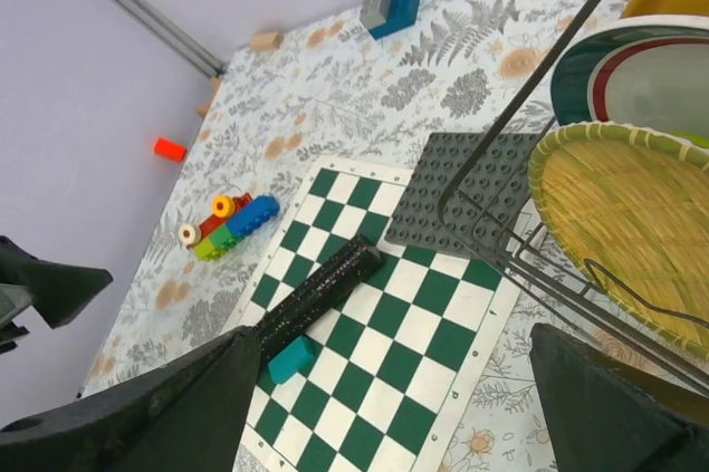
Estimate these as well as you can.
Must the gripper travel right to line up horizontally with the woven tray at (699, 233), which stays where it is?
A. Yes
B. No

A

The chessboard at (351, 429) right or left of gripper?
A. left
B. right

A

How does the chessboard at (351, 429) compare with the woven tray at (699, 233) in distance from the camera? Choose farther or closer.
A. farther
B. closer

A

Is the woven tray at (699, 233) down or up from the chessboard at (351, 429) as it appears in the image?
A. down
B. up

B

